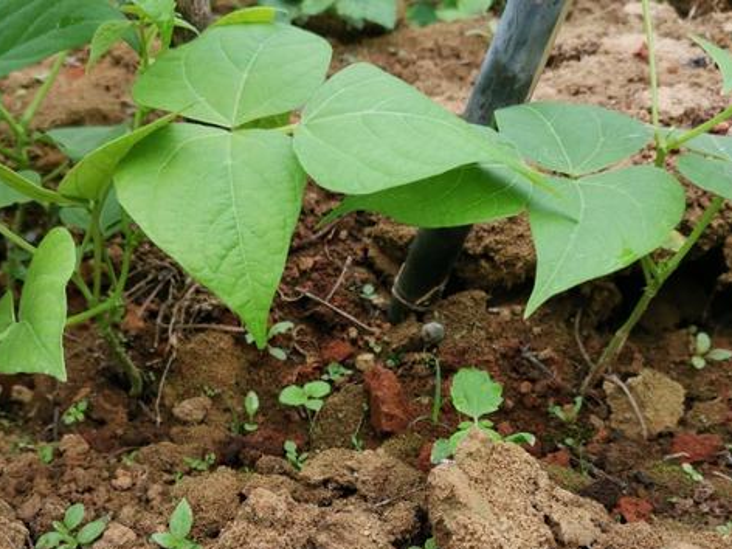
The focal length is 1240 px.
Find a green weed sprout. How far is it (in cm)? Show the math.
Location: (475, 410)
Endpoints: (436, 464), (489, 374)
Apparent size = √((489 - 436)² + (464 - 374)²) = 104 px
True size ≈ 3.2 cm
Distance = focal length · true size / apparent size = 1240 · 3.2 / 104 = 38.2 cm
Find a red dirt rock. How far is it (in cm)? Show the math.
Location: (386, 402)
Endpoints: (376, 366), (397, 433)
Apparent size = √((397 - 376)² + (433 - 366)²) = 70 px
True size ≈ 2.3 cm
Distance = focal length · true size / apparent size = 1240 · 2.3 / 70 = 40.7 cm
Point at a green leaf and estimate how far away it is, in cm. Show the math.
Location: (385, 135)
Endpoints: (298, 126), (509, 148)
Apparent size = √((509 - 298)² + (148 - 126)²) = 212 px
True size ≈ 5.4 cm
Distance = focal length · true size / apparent size = 1240 · 5.4 / 212 = 31.6 cm
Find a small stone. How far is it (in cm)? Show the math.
Location: (649, 405)
Endpoints: (611, 411), (684, 397)
Apparent size = √((684 - 611)² + (411 - 397)²) = 74 px
True size ≈ 2.5 cm
Distance = focal length · true size / apparent size = 1240 · 2.5 / 74 = 41.9 cm
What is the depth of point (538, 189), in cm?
32.8
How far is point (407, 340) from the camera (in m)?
0.431
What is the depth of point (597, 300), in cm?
43.5
